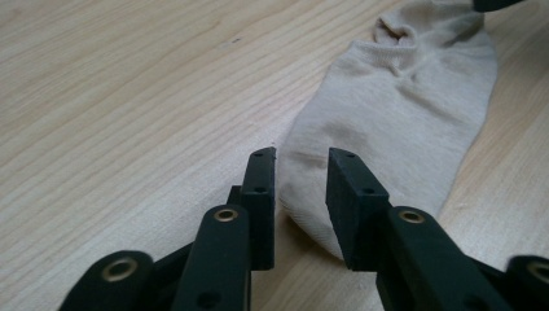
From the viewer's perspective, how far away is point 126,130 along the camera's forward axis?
0.470ft

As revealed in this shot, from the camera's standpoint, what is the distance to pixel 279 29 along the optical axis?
18.1 cm

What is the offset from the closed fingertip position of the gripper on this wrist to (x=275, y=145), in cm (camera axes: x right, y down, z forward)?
(-0.9, -1.2, 2.7)

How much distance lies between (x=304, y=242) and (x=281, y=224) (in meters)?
0.01

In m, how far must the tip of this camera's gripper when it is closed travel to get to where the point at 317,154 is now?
0.01

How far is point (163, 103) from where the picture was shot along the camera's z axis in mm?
152

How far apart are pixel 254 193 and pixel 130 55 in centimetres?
14.4

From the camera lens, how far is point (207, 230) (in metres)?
0.06

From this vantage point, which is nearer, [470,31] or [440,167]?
[440,167]

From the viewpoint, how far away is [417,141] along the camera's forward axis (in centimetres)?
13.6

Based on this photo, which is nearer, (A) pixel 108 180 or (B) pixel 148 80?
(A) pixel 108 180

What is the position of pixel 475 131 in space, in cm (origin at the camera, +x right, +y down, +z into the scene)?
(10.6, -1.3, 14.7)

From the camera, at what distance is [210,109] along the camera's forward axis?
5.92 inches

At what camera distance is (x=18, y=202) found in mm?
124

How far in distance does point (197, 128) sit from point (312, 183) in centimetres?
6.7

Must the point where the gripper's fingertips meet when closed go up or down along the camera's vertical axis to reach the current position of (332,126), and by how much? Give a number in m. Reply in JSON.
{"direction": "up", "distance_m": 0.021}

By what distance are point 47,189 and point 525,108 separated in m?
0.25

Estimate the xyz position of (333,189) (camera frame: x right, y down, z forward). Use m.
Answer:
(0.019, 0.011, 0.092)

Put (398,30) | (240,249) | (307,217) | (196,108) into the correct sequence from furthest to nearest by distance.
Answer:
(398,30) > (196,108) > (307,217) > (240,249)

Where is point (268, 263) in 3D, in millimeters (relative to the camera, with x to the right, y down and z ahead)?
(-2, 30, 77)

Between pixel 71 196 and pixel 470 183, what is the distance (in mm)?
186

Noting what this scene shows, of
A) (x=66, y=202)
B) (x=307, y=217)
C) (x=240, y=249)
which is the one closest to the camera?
(x=240, y=249)

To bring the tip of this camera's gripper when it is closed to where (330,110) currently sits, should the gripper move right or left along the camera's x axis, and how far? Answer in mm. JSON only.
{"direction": "right", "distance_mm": 19}

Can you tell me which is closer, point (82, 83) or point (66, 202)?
point (66, 202)

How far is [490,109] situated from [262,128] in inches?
5.00

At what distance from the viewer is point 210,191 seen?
0.424 ft

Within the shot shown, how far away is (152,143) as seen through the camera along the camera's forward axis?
14.0 cm
